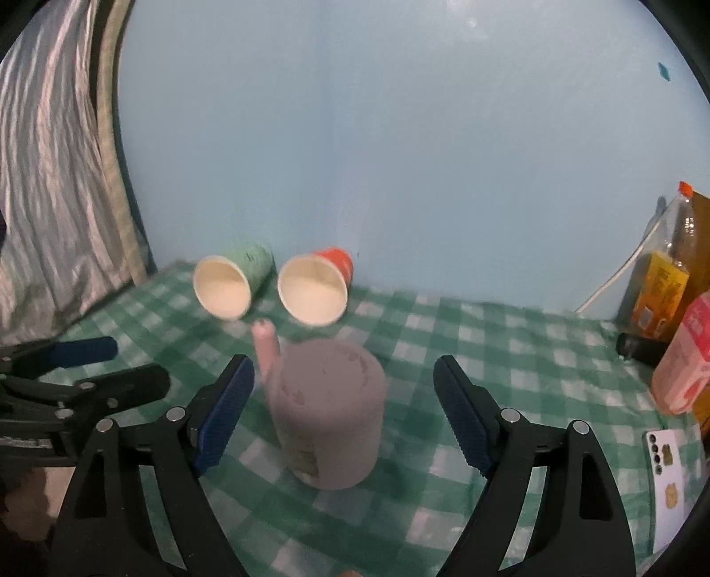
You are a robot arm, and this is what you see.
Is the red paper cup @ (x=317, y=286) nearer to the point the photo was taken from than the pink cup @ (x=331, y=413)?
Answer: no
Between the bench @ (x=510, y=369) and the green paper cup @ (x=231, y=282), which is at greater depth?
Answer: the green paper cup
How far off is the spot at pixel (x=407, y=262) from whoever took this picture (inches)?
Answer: 15 in
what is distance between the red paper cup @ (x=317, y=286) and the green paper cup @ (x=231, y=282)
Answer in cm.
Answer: 13 cm
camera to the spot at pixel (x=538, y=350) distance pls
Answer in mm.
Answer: 274 mm
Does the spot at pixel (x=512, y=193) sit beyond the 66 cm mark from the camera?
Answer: no
